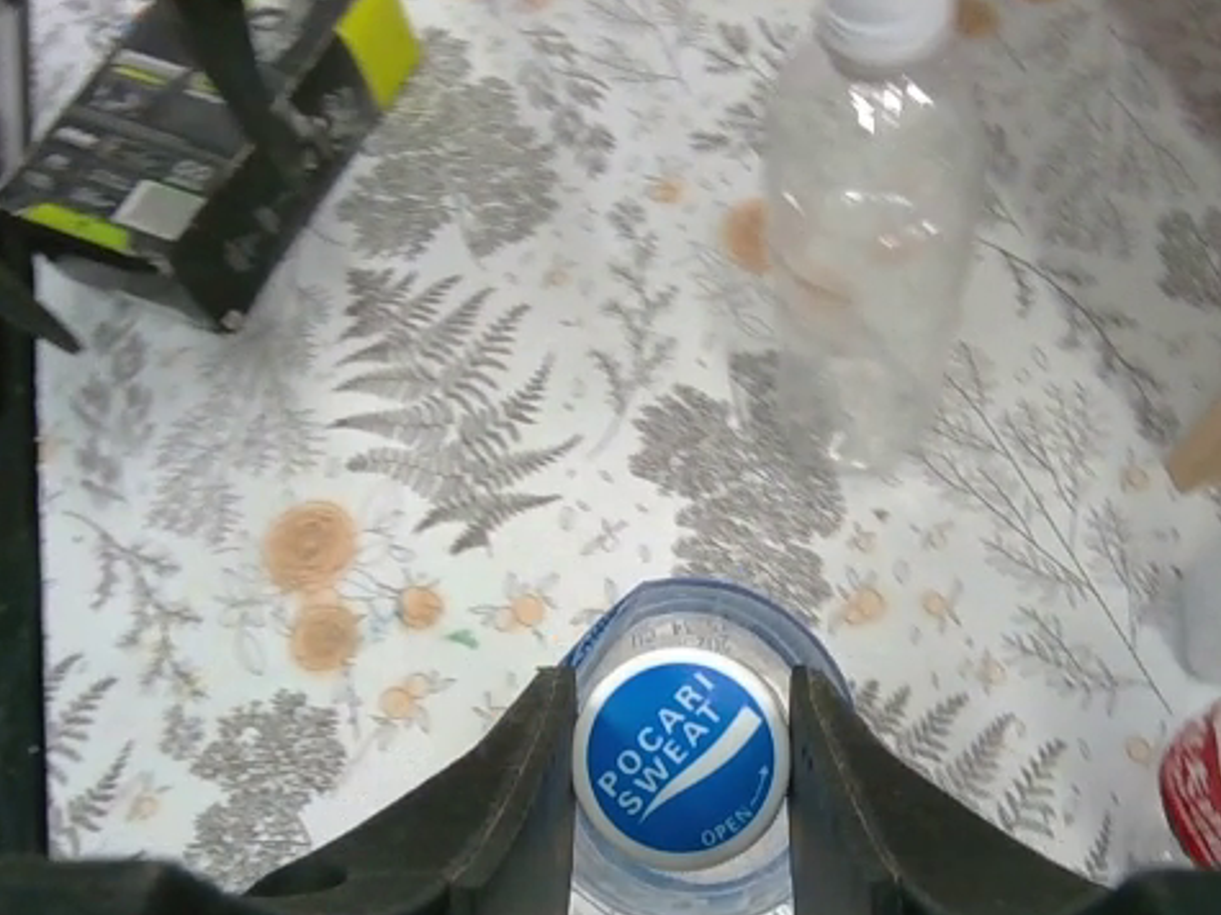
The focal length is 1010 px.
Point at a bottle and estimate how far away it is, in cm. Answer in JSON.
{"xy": [877, 147], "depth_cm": 25.2}
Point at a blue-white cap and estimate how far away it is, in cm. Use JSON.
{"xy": [682, 733], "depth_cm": 12.8}
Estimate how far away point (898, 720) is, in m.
0.370
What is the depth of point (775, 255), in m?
0.300
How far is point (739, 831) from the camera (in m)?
0.087
